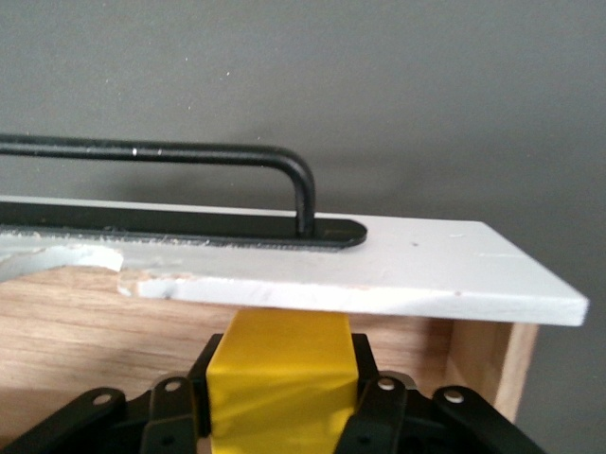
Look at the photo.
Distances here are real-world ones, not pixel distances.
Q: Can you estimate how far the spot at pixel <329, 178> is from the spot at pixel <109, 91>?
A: It comes to 175 mm.
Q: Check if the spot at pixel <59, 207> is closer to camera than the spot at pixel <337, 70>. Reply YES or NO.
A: YES
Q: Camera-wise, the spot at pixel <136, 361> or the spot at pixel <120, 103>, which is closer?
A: It looks like the spot at pixel <136, 361> is nearer.
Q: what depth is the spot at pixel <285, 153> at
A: About 129 mm.
